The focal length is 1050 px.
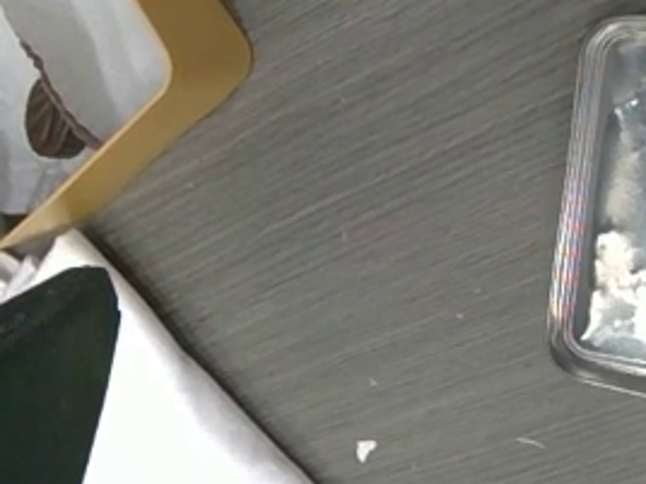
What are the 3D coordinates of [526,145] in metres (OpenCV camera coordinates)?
(0.069, -0.032, 0.344)

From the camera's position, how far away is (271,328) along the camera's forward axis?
406 millimetres

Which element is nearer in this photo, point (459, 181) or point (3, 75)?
point (459, 181)

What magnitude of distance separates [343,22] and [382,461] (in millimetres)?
163

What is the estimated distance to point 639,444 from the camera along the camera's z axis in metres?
0.351

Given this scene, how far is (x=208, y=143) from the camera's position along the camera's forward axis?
0.400 metres

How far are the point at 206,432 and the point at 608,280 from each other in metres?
0.163

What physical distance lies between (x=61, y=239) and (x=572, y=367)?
202mm

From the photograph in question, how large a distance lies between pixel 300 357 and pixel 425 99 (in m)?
0.112

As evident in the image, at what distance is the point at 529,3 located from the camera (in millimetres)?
333

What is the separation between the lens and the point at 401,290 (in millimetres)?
378

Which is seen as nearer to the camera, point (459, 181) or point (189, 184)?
point (459, 181)

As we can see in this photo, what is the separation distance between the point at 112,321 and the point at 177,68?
0.652 feet

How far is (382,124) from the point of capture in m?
0.366

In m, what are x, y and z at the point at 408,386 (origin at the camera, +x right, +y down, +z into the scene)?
(0.032, 0.052, 0.385)

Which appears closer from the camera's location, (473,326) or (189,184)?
(473,326)

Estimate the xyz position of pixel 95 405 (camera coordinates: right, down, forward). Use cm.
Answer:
(-3.1, 2.3, 15.1)

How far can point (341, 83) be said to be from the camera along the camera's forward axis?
369 millimetres

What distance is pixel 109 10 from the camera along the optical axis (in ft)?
1.267

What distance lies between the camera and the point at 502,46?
0.340m

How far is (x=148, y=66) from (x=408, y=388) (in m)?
0.152
